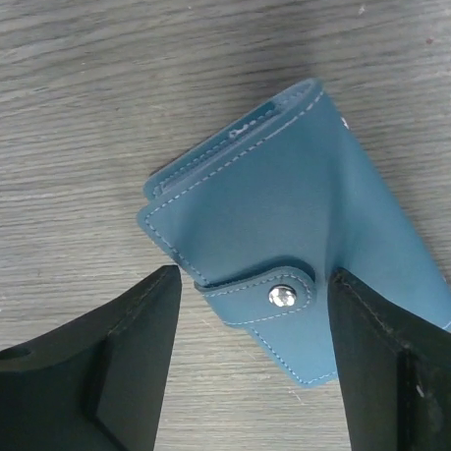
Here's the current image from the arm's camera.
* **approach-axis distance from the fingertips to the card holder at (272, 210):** 0.007 m
